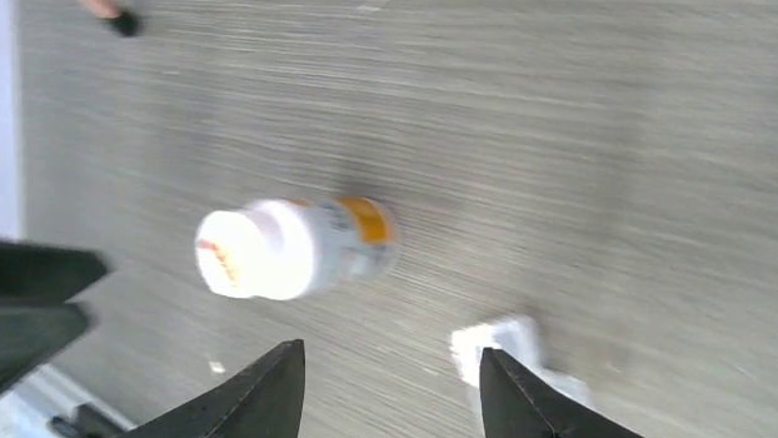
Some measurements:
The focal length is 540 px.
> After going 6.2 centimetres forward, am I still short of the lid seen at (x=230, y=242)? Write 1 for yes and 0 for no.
1
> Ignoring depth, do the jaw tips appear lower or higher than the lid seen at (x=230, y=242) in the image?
lower
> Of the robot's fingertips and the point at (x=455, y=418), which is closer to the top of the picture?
the robot's fingertips
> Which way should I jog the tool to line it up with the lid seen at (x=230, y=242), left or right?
left
